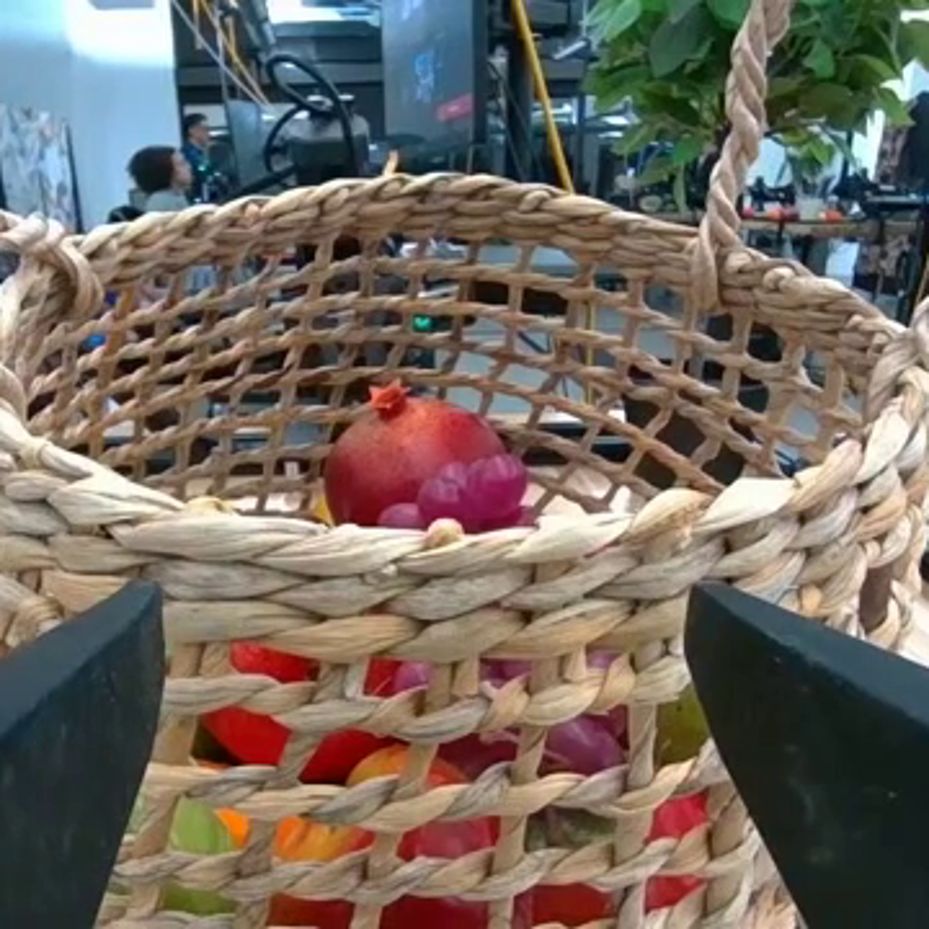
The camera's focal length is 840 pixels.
[request] What's the distance from my viewpoint to the basket near (94, 478) in inches?
[reply] 5.7
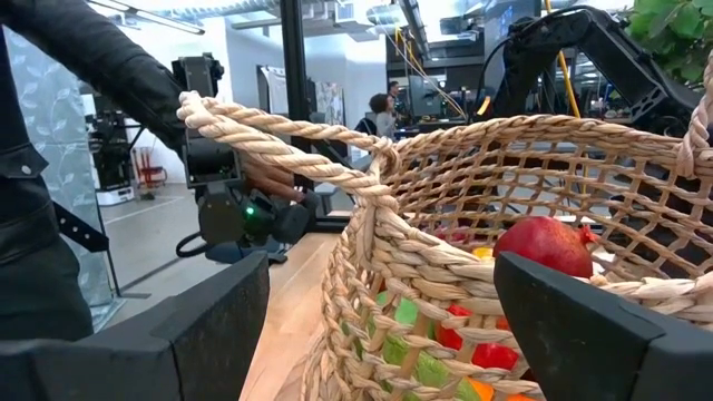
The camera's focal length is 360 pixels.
[request] What's the distance from my viewpoint to the basket near (486, 173) in inches?
[reply] 15.3
